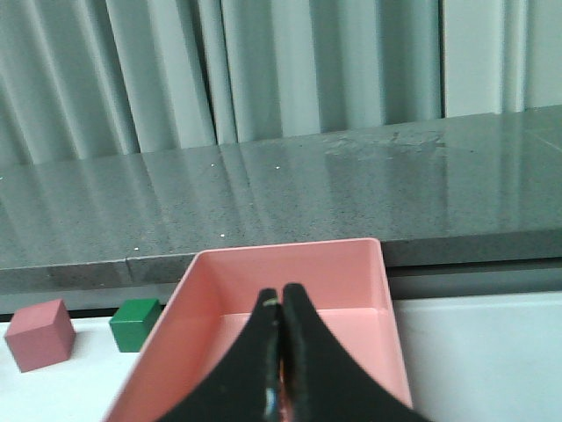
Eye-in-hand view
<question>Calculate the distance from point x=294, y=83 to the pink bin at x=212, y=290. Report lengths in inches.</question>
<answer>Around 28.2 inches.</answer>
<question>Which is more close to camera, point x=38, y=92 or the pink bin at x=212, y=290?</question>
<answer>the pink bin at x=212, y=290</answer>
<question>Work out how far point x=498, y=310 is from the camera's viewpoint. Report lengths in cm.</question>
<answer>It's about 54.5 centimetres away.</answer>
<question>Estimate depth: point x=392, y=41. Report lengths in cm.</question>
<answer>It's 107.5 centimetres away.</answer>
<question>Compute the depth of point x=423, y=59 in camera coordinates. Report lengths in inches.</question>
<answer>The camera is 42.5 inches from point x=423, y=59.</answer>
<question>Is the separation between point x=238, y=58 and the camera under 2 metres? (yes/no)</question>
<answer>yes</answer>
